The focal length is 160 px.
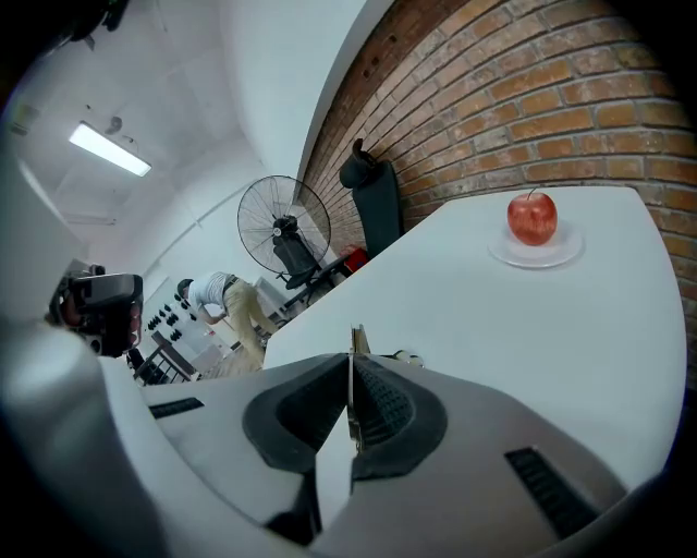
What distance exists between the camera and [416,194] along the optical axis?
0.705 metres

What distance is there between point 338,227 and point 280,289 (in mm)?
1701

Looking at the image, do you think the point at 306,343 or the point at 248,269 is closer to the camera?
the point at 306,343

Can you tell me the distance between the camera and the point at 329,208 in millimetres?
1734

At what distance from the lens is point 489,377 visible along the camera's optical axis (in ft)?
0.367

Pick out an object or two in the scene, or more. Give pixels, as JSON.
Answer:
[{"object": "strip light", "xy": [110, 149]}]

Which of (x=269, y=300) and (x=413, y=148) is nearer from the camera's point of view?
(x=413, y=148)

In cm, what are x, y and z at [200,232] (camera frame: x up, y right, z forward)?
(74.3, -254.4, 220.9)

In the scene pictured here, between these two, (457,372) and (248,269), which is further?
(248,269)

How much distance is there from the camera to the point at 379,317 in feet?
0.908

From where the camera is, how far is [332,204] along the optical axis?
158.4 centimetres

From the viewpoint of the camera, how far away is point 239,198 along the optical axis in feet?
7.671

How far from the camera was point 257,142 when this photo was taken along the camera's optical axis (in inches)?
71.62

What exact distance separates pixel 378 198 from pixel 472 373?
749 mm

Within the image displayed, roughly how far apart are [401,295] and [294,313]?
2596 millimetres

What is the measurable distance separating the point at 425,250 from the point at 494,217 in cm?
19.1

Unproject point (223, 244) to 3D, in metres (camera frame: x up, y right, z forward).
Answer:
(0.538, -2.152, 2.396)

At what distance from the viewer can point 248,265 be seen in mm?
2610
